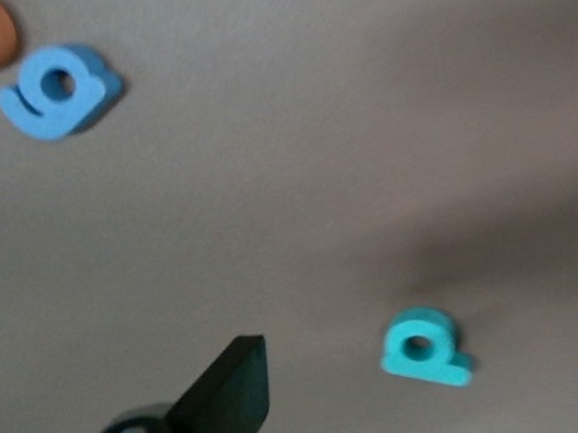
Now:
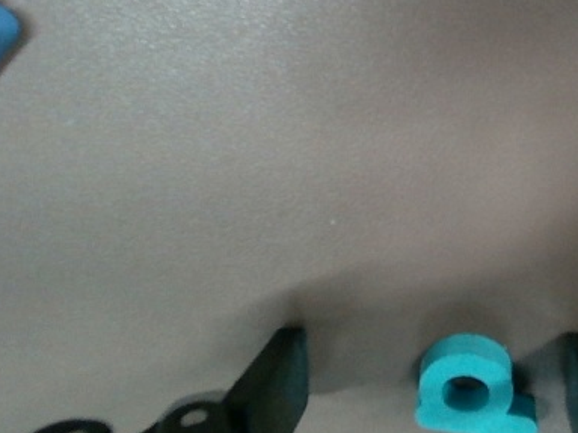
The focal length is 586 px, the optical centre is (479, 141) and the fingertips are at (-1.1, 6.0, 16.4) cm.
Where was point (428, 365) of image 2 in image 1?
[392, 327]
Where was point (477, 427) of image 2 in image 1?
[425, 373]
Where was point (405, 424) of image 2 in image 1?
[371, 369]
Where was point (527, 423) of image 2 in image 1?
[464, 371]
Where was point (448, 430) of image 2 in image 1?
[403, 374]
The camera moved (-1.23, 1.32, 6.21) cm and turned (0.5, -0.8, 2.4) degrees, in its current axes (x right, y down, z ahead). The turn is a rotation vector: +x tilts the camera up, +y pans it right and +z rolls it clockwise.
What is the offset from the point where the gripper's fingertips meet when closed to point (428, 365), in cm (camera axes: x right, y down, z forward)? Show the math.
In image 1: (392, 327)
Lens distortion: small
Corrected for the turn = (392, 327) rotated by (-0.5, 0.8, -2.4) degrees = (408, 336)
Shift in y = 336 − 365 = -29 px
Pixels from centre = 336 − 141 = 195 px
Depth = (focal length × move down − pixels from centre × move ahead) / shift = (586 × 1.32 − 195 × 6.21) / (-29) = (773.52 − 1210.95) / (-29) = -437.43 / (-29) = 15.1 cm
Right of the camera = (x − centre x) × depth / focal length = (428 − 479) × 15.1 / 586 = -1.3 cm
Down from the camera = (y − centre y) × depth / focal length = (365 − 141) × 15.1 / 586 = 5.8 cm
From the fingertips = (right, down, depth) − fingertips = (-1.3, 5.8, 15.1) − (-1.1, 6.0, 16.4) = (-0.2, -0.2, -1.3) cm
If I closed now, would that point be between the fingertips? yes
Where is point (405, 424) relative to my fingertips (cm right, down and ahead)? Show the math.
In image 1: (371, 369)
Lens distortion: small
Corrected for the turn = (371, 369) rotated by (-0.5, 0.8, -2.4) degrees = (389, 379)
Shift in y = 379 − 424 = -45 px
Pixels from centre = 379 − 141 = 238 px
Depth = (focal length × move down − pixels from centre × move ahead) / shift = (586 × 1.32 − 238 × 6.21) / (-45) = (773.52 − 1477.98) / (-45) = -704.46 / (-45) = 15.7 cm
Right of the camera = (x − centre x) × depth / focal length = (405 − 479) × 15.7 / 586 = -2.0 cm
Down from the camera = (y − centre y) × depth / focal length = (424 − 141) × 15.7 / 586 = 7.6 cm
From the fingertips = (right, down, depth) − fingertips = (-2.0, 7.6, 15.7) − (-1.1, 6.0, 16.4) = (-0.9, 1.6, -0.7) cm
If I closed now, would that point be between the fingertips? maybe
